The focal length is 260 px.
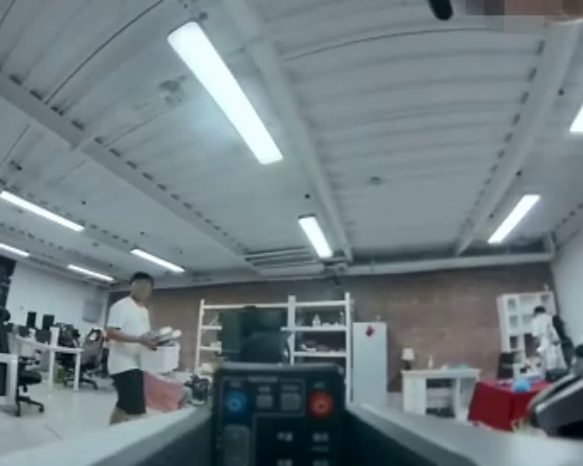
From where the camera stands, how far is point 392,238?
4265mm

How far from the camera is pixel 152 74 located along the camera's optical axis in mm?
1714

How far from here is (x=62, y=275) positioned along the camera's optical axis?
13.284 feet

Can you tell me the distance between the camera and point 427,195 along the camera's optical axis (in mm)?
3142

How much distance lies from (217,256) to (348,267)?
2.56m

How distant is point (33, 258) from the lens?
3.58m

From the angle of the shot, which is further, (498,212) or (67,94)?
(498,212)

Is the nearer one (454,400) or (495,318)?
(454,400)

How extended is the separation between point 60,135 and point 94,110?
403 millimetres

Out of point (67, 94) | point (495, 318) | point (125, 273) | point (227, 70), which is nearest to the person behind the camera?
point (227, 70)

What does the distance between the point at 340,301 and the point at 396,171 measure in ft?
7.66

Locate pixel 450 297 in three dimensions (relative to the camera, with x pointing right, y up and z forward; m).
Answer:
(2.881, -1.066, 4.149)

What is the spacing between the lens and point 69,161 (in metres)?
2.37

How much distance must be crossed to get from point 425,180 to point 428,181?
5.5cm

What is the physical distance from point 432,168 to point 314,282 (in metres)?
3.01

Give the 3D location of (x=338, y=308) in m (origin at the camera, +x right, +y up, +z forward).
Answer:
(0.823, -1.274, 4.261)

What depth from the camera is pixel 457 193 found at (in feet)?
9.98

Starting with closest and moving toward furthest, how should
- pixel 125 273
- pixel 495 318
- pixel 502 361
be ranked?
pixel 502 361, pixel 495 318, pixel 125 273

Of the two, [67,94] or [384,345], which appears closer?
[67,94]

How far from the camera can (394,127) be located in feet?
7.34

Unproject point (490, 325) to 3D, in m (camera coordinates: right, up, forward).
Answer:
(3.543, -1.469, 3.748)

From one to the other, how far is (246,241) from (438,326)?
12.287ft

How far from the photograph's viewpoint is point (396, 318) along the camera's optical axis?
426.9cm
